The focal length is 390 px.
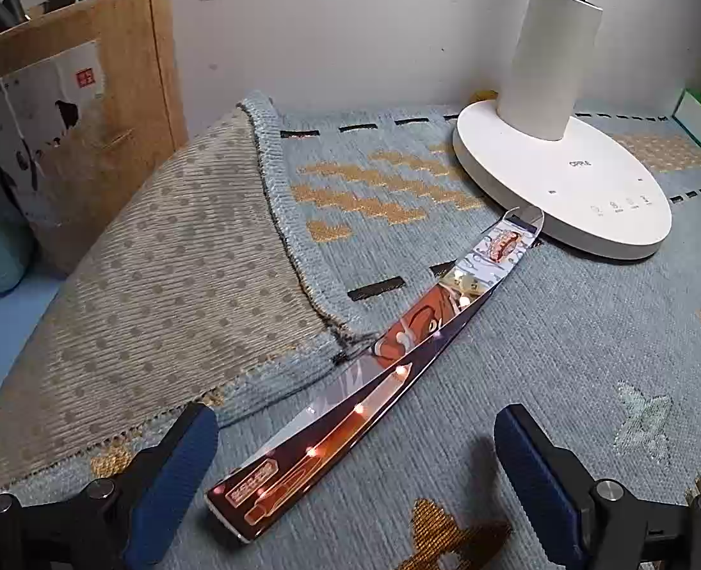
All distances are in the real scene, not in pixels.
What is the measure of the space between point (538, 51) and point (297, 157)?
6.18 inches

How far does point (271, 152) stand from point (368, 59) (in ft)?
0.37

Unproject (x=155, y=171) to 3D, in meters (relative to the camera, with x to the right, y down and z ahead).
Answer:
(-0.076, -0.045, 0.136)

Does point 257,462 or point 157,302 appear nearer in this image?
point 257,462

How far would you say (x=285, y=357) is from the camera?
12.6 cm

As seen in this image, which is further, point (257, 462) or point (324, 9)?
point (324, 9)

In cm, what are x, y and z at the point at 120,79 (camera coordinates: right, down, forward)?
(-7.9, -7.1, 10.5)

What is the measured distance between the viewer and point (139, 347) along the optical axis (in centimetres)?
10.7

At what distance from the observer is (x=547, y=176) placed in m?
0.19

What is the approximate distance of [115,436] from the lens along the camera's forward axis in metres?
0.09

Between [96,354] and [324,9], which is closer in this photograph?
[96,354]

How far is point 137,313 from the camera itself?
111 millimetres

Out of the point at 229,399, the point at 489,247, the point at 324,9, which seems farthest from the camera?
the point at 324,9

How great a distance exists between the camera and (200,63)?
0.18 metres

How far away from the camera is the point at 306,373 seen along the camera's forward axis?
0.13 meters

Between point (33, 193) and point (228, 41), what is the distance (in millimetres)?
131

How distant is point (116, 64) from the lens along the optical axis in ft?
0.33

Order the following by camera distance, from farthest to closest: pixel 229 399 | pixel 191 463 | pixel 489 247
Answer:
1. pixel 489 247
2. pixel 229 399
3. pixel 191 463

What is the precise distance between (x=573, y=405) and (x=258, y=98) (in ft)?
0.62

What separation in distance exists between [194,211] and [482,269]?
0.353ft

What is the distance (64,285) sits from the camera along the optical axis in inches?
4.17

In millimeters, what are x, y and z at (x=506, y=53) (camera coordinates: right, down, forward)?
(118, -178, 246)

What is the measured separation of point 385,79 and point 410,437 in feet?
0.72
